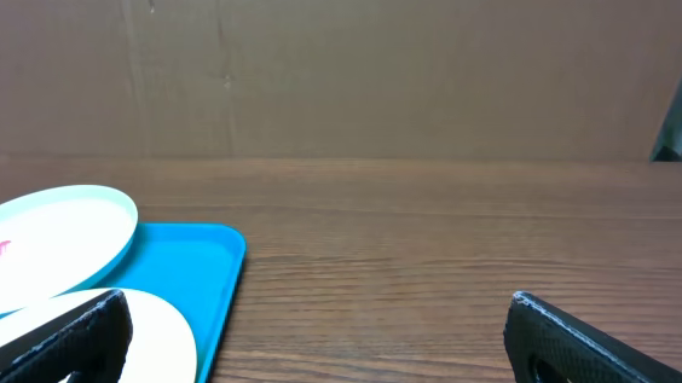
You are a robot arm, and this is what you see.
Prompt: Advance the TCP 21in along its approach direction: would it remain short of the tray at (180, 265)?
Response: No

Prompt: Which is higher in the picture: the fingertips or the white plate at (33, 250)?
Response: The white plate at (33, 250) is higher in the picture.

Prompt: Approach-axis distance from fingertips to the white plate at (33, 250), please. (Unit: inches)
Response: Along the gripper's pointing direction, the white plate at (33, 250) lies ahead of the fingertips by 10.1in.

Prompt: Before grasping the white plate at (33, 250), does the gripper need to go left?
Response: Yes

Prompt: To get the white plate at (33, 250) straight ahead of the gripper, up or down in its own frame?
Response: For pointing at the white plate at (33, 250), the required vertical shift in the gripper's own frame is down.

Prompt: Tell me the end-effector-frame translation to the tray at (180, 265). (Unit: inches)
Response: The fingertips will meet the tray at (180, 265) after a gripper-frame move of 5.4in left, 7.0in down and 9.6in forward.

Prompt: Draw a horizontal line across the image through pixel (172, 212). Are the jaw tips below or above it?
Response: In the image, the jaw tips are below pixel (172, 212).

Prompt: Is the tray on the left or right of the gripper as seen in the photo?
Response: The tray lies to the gripper's left.

